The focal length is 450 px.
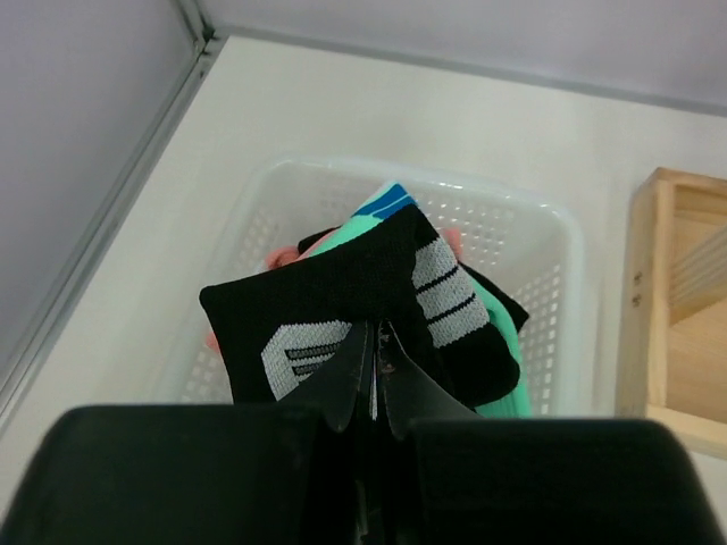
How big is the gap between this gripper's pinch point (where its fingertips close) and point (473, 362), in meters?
0.04

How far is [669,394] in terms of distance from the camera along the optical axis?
369 millimetres

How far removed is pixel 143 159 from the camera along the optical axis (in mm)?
528

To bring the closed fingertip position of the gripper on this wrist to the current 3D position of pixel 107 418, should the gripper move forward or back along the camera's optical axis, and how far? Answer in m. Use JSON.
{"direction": "back", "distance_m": 0.115}

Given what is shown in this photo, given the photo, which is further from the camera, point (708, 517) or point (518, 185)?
point (518, 185)

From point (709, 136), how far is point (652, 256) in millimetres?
220

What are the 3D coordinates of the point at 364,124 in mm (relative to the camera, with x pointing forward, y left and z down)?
(510, 6, -171)

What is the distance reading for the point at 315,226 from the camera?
1.358ft

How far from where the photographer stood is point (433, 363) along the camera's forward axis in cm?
15.2

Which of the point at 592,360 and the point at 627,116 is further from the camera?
the point at 627,116

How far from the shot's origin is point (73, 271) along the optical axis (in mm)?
470

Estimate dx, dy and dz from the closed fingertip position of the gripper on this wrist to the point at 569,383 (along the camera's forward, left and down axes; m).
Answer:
(0.132, -0.127, 0.051)

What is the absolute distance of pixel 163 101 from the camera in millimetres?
575

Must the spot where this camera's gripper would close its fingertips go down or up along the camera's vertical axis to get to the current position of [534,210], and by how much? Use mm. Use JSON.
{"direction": "up", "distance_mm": 67}

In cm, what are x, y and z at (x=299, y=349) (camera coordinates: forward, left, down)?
(14.3, 2.2, 2.4)

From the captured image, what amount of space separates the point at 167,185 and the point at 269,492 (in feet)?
1.70

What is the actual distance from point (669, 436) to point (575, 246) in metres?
0.31

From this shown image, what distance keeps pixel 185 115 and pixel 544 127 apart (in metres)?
0.42

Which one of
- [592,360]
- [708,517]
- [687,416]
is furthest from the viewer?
[592,360]

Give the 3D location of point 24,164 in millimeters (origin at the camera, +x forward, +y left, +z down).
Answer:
(424, 333, -105)

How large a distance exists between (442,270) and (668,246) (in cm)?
32.0

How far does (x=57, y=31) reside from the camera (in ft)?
1.39

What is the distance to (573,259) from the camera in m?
0.32

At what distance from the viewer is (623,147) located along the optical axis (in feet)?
1.58

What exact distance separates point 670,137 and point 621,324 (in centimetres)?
23.9

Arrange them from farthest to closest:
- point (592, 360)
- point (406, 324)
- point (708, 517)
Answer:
point (592, 360) > point (406, 324) > point (708, 517)

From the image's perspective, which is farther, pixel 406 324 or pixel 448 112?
pixel 448 112
